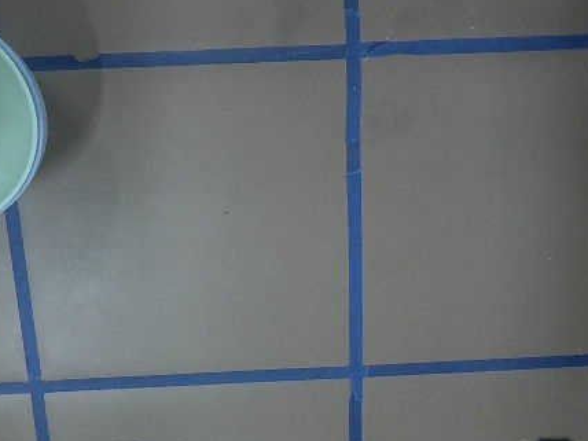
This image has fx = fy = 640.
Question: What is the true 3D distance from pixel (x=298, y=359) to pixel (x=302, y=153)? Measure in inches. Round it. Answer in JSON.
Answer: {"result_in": 6}

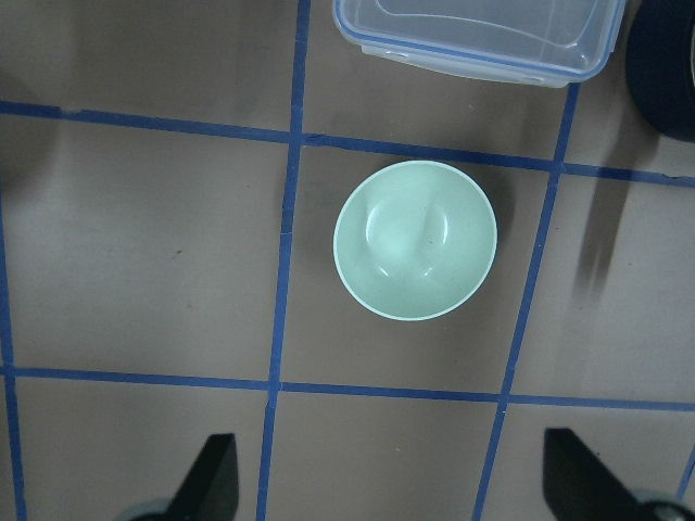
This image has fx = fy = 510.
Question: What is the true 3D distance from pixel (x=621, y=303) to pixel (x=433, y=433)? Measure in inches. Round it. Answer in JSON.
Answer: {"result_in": 9}

